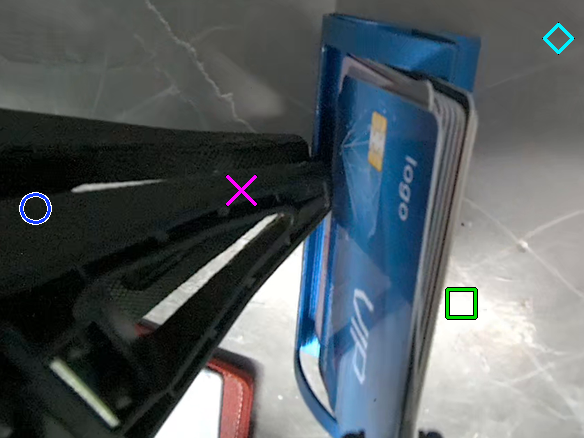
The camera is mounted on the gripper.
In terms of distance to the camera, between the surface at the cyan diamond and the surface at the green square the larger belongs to the surface at the green square.
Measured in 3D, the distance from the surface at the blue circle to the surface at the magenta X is 39 millimeters.
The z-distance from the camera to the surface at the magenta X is 113 millimeters.
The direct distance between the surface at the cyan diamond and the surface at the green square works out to 84 millimeters.
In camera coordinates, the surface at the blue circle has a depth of 99 millimeters.
